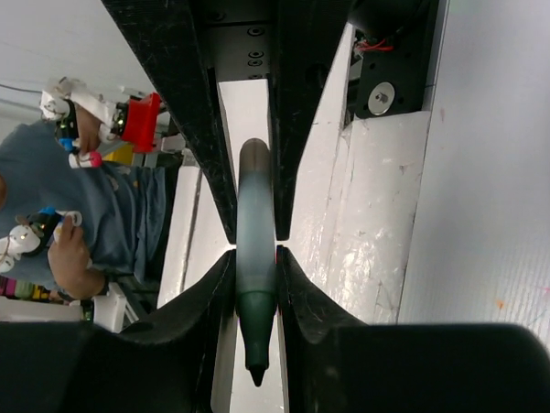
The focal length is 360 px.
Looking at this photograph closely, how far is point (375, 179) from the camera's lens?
0.331 m

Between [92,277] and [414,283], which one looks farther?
[92,277]

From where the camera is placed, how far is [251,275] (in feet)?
0.404

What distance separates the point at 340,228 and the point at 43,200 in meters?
0.984

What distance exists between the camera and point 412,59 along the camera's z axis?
1.010 feet

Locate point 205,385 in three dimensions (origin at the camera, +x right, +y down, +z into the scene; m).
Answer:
(-0.012, 0.032, 0.064)

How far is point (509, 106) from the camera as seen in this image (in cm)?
24.3

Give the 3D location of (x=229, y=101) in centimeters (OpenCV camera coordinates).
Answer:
(-8.1, -18.7, 64.1)

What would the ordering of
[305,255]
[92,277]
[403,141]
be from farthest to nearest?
1. [92,277]
2. [305,255]
3. [403,141]

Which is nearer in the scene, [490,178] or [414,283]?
[490,178]

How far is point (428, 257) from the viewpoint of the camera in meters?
0.276

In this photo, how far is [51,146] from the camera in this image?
1060 millimetres

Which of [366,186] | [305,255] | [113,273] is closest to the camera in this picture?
[366,186]

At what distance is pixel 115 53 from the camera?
1966 mm

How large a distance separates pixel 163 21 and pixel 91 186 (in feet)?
3.599

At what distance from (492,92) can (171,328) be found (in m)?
0.272

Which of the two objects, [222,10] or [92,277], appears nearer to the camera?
[222,10]

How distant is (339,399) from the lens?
0.030 metres

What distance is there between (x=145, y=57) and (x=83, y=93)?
1035 mm

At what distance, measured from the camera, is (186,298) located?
3.60 inches

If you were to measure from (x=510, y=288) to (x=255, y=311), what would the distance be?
7.51 inches

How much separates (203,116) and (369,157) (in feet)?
0.804

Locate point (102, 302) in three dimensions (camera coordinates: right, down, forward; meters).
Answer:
(-0.515, 0.288, 1.069)
